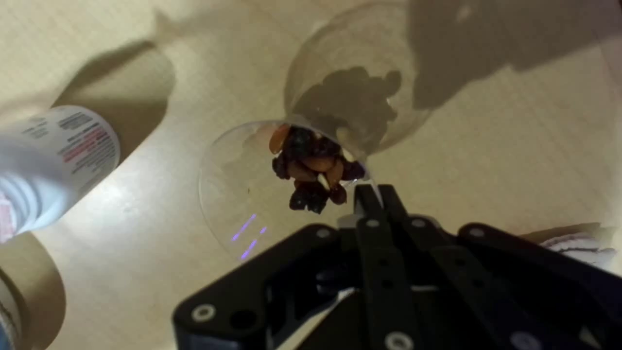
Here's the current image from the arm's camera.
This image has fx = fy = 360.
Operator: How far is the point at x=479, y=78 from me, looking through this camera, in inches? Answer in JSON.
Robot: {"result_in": 9.1}
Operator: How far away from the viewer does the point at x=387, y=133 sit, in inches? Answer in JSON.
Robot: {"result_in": 9.5}
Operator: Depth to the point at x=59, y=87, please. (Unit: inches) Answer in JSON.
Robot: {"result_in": 8.5}
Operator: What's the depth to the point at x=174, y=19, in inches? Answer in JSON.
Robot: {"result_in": 8.1}
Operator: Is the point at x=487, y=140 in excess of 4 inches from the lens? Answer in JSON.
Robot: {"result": true}
